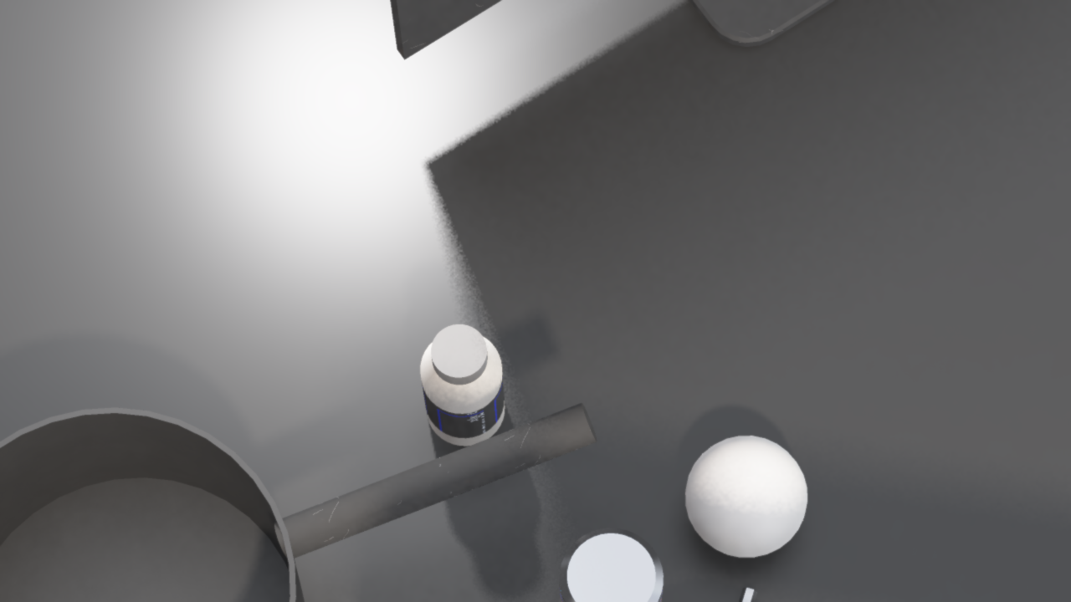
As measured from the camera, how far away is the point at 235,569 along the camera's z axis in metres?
1.647

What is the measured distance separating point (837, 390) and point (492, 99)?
0.267 metres

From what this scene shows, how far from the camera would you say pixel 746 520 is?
1.595m

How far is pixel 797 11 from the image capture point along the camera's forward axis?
1.750 meters

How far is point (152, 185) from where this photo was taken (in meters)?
1.729

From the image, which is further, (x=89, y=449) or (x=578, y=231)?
(x=578, y=231)

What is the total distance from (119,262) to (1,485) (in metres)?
0.176

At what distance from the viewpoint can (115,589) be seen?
1644 mm

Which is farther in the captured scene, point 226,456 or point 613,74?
point 613,74

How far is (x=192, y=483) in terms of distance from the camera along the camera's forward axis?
165.9 centimetres

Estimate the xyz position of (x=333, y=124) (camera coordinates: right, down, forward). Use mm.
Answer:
(-118, -104, 1741)

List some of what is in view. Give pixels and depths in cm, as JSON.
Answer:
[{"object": "ball", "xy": [745, 497], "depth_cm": 159.3}]

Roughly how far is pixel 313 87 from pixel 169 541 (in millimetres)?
286

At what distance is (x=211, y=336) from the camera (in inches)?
66.83

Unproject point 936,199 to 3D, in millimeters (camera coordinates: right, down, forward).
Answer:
(232, -59, 1720)

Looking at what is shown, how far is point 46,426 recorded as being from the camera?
5.129ft

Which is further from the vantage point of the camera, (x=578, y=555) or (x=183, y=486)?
(x=183, y=486)

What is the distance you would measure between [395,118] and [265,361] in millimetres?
166
